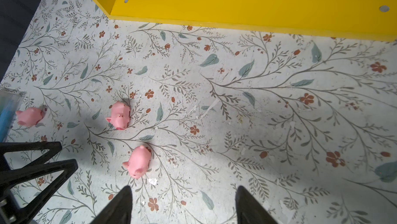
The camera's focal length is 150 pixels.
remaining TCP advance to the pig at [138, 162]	10.2 cm
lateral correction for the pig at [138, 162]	left
